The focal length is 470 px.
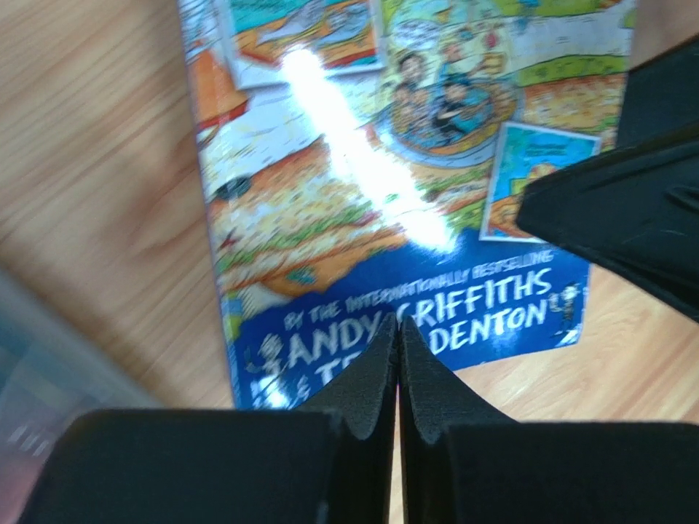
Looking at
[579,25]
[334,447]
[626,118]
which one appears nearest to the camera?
[334,447]

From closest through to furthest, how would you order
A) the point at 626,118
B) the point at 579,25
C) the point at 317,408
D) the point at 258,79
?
the point at 317,408, the point at 258,79, the point at 579,25, the point at 626,118

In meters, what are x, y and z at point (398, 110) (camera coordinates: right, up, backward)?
(0.014, 0.041, -0.128)

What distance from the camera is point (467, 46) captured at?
0.128 metres

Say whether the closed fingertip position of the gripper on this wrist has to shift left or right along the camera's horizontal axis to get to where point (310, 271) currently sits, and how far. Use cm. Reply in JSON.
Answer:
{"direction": "left", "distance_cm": 2.6}

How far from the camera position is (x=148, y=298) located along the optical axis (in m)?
0.147

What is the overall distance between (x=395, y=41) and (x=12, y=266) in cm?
11.6

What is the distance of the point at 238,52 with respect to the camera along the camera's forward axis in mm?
111

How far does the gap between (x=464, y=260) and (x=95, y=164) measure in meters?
0.108

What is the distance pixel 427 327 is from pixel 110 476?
127 millimetres

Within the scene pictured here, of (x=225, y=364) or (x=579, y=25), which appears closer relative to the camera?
(x=579, y=25)

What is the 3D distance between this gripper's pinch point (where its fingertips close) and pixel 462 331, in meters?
0.026

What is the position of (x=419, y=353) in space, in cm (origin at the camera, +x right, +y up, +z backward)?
(1.6, -2.1, -10.8)

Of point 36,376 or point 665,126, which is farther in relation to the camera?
point 665,126

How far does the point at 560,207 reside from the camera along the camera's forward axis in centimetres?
10.6

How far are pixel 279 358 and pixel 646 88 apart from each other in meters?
0.148

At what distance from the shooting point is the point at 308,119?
121 mm

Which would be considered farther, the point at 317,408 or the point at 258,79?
the point at 258,79

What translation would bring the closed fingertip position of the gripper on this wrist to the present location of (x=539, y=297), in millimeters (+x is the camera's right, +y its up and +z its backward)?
(53, 8, -16)

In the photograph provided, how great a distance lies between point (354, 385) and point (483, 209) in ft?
0.262

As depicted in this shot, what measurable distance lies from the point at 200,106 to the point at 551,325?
0.450ft

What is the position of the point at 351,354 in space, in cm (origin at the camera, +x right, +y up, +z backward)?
(0.1, -2.8, -14.6)

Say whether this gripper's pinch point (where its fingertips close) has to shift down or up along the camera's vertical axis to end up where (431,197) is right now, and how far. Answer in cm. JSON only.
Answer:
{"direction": "up", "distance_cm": 3.9}

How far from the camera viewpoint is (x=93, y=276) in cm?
14.0

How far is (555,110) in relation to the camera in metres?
0.142

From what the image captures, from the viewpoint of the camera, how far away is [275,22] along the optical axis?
0.112m

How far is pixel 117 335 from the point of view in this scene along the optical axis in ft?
0.483
